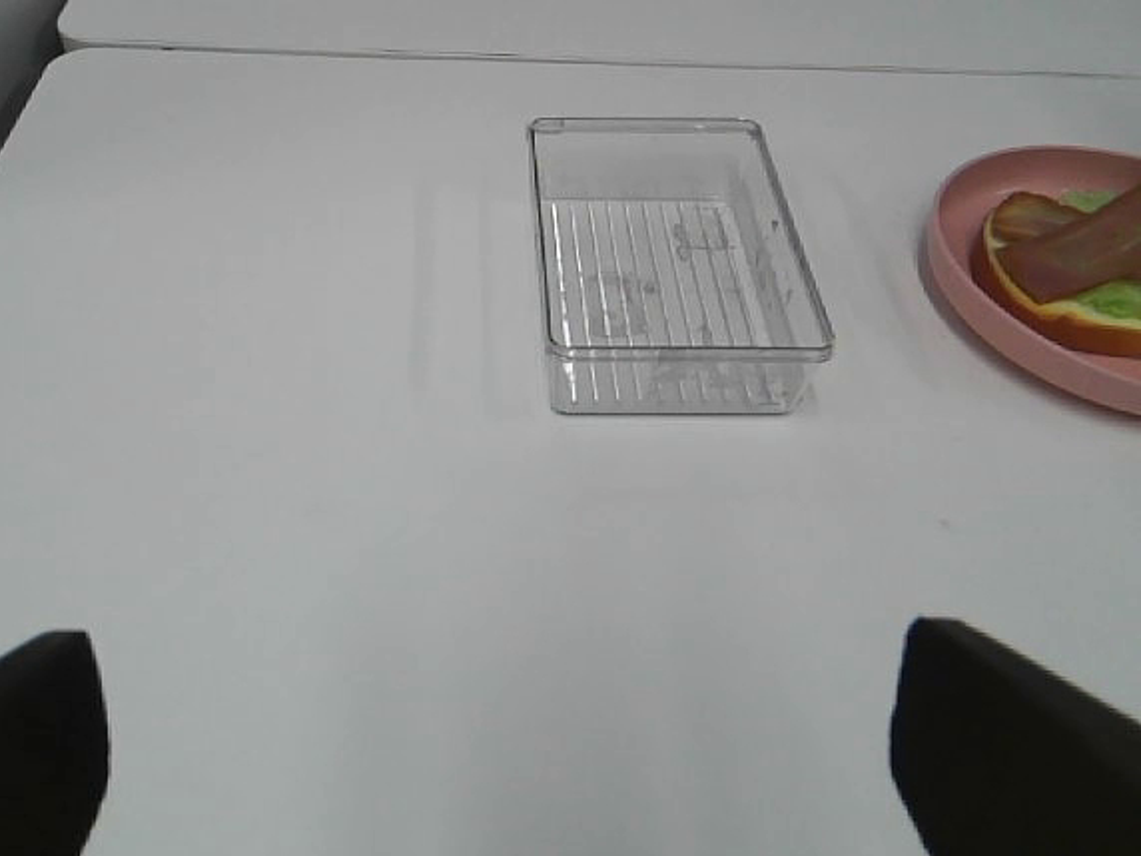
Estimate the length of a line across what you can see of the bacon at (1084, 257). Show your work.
Actual size ~ 3.7 cm
Edges: (1069, 224), (1097, 284)
Apparent size = sqrt((1097 - 1069)**2 + (284 - 224)**2) = 66 px
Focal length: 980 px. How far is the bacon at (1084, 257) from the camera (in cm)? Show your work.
Depth = focal length * actual size / apparent size = 980 * 3.7 / 66 = 54.9 cm
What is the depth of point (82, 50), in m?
0.691
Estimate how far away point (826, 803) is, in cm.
35.9
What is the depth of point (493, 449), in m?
0.466
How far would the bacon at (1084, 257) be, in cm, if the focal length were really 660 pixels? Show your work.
Depth = focal length * actual size / apparent size = 660 * 3.7 / 66 = 37.0 cm
